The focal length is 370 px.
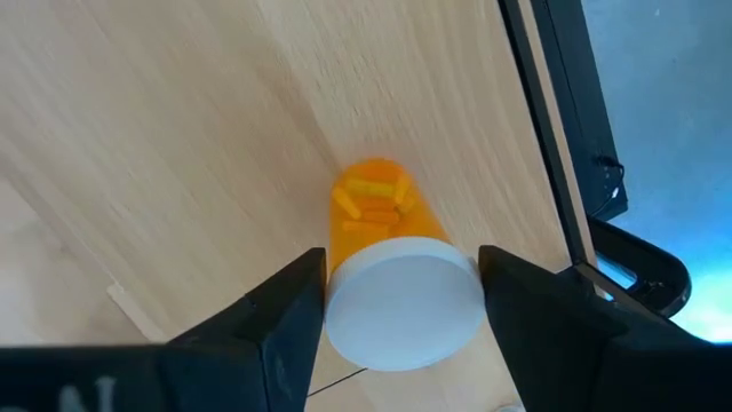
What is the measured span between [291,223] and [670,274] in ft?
0.79

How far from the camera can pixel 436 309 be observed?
0.318ft

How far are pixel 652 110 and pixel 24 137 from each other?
4.696 ft

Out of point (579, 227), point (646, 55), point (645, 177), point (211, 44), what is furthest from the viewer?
point (645, 177)

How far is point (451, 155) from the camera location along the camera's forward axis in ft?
0.52

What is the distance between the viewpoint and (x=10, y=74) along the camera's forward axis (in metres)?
0.13

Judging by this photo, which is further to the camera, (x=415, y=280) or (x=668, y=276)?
(x=668, y=276)

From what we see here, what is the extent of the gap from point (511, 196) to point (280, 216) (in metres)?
0.10

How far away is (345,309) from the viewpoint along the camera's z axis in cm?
9.4

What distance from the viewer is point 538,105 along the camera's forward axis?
170mm

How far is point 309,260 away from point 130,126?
0.319 ft

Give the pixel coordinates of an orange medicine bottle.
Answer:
(376, 206)

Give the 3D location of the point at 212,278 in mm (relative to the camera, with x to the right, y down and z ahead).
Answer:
(-67, 33, 162)

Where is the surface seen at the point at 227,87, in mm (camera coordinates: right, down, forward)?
(-52, -44, 139)

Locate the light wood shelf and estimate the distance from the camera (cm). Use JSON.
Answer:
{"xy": [173, 137], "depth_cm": 14.2}

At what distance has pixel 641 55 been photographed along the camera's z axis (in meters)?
1.05

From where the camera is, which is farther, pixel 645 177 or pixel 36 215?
pixel 645 177

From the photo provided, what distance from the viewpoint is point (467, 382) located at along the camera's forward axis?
0.860ft

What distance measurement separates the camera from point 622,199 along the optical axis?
693mm
